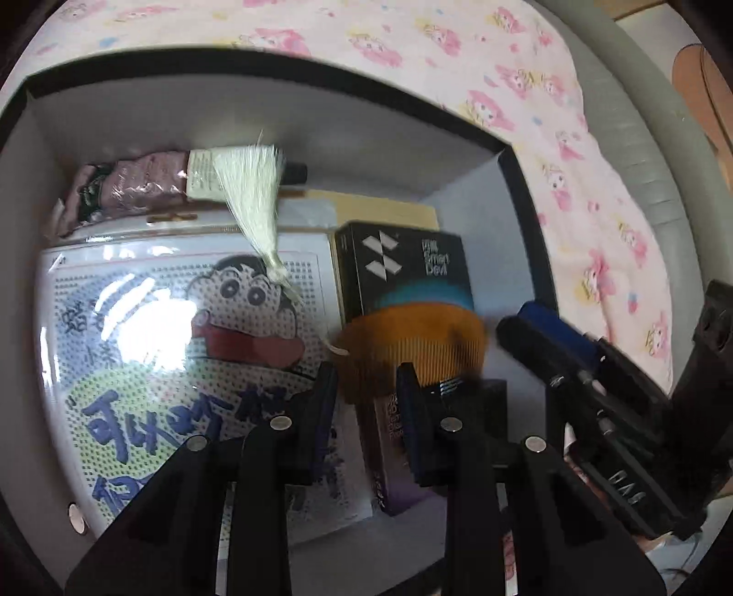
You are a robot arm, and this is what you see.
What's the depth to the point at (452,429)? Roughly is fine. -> approximately 0.08 m
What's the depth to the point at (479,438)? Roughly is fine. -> approximately 0.07 m
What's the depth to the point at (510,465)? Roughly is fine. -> approximately 0.07 m
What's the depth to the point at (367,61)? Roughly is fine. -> approximately 0.26 m
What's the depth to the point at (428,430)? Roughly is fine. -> approximately 0.08 m
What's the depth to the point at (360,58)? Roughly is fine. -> approximately 0.26 m
